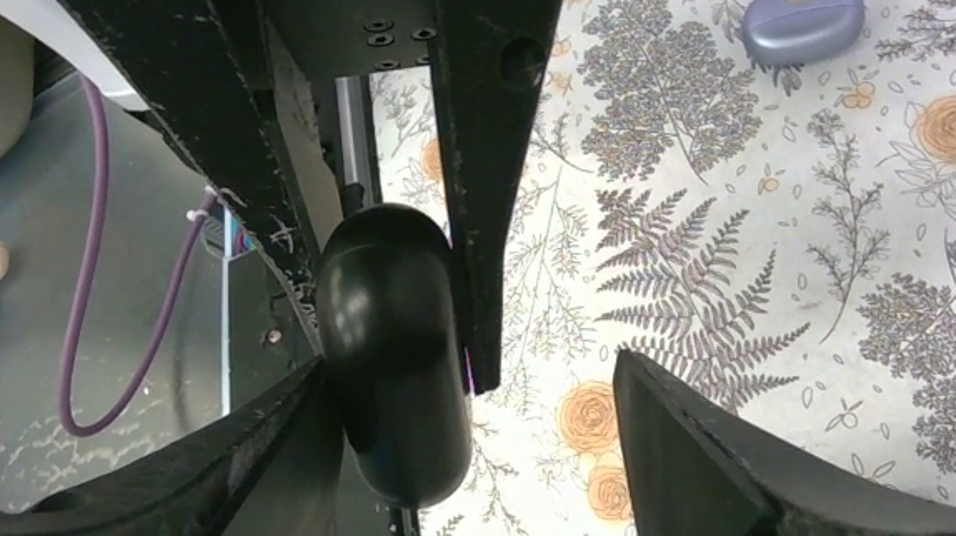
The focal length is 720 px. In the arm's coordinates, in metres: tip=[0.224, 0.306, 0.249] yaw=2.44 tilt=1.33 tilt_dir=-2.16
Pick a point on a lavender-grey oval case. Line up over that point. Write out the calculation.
Lavender-grey oval case: at (803, 20)
Spot straight below the gripper: (480, 367)
Gap right in the picture ≈ 0.092 m
Gap up in the picture ≈ 0.246 m
Picture right, in the arm's axes = (cos(yaw), sin(yaw)) = (cos(2.44), sin(2.44)) = (-0.764, 0.645)
Picture up, in the arm's axes = (-sin(yaw), cos(yaw)) = (-0.645, -0.764)
Move = gap right × picture right + gap up × picture up = 0.092 × (-0.764, 0.645) + 0.246 × (-0.645, -0.764) = (-0.229, -0.129) m
Goal = tip + move = (0.224, 0.306) + (-0.229, -0.129) = (-0.005, 0.177) m
Distance to move = √((-0.229)² + (-0.129)²) = 0.263 m
Lined up before the move (within 0.02 m)? 0.263 ≥ 0.02, so no
